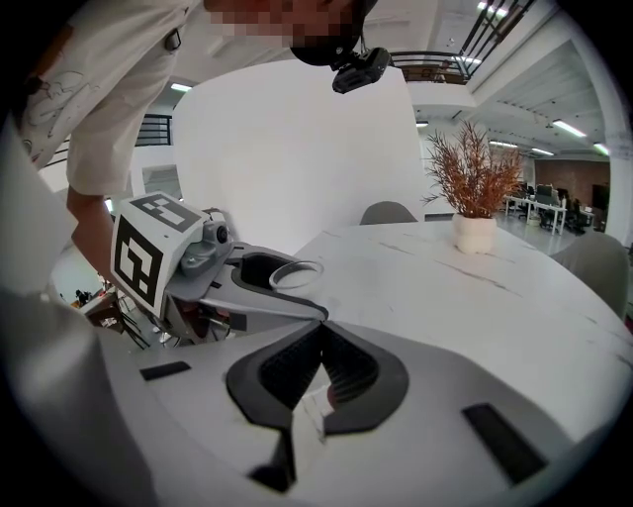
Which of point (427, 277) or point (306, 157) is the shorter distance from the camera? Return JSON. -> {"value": "point (427, 277)"}
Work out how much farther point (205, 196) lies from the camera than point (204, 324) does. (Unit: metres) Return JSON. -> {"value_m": 2.00}
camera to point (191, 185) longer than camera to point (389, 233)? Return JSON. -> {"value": true}
